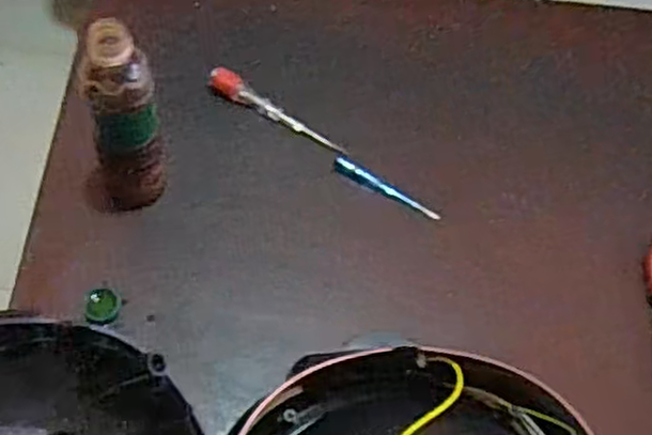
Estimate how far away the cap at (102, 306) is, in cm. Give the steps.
Endpoints: (102, 287), (102, 325)
Actual size ≈ 3.4 cm
Size in the image = 325 − 287 = 38 px
Focal length ≈ 770 px
Depth = focal length × actual size ÷ size in the image = 770 × 3.4 ÷ 38 = 68.9 cm
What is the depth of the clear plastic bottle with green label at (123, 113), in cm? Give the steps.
Endpoints: (102, 18), (146, 206)
Actual size ≈ 16.6 cm
Size in the image = √((146 − 102)² + (206 − 18)²) = 193 px
Depth = focal length × actual size ÷ size in the image = 770 × 16.6 ÷ 193 = 66.2 cm
